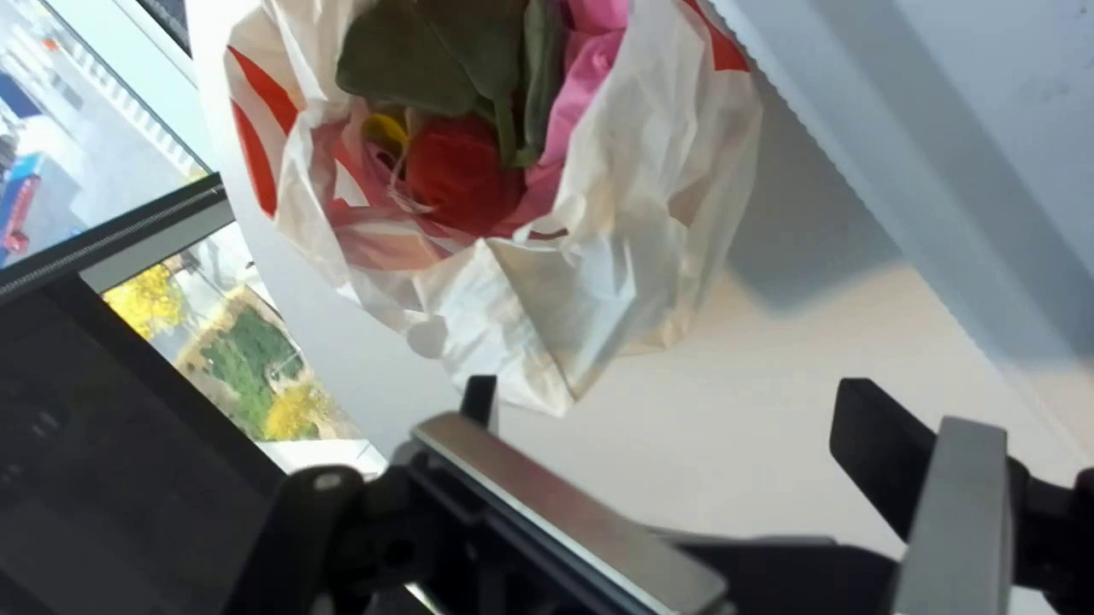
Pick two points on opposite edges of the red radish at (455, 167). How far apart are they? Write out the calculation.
Physical size ≈ 7.2 cm
Edges: (421, 129), (501, 219)
Apparent size = √((501 - 421)² + (219 - 129)²) = 120 px
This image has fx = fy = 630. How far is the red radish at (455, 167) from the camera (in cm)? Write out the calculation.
Depth = focal length · physical size / apparent size = 630 · 7.2 / 120 = 37.8 cm
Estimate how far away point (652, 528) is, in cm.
59.0
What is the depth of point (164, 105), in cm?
145.5
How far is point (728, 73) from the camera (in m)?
0.260
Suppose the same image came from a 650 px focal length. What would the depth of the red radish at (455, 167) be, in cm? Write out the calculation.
Depth = focal length · physical size / apparent size = 650 · 7.2 / 120 = 39.0 cm
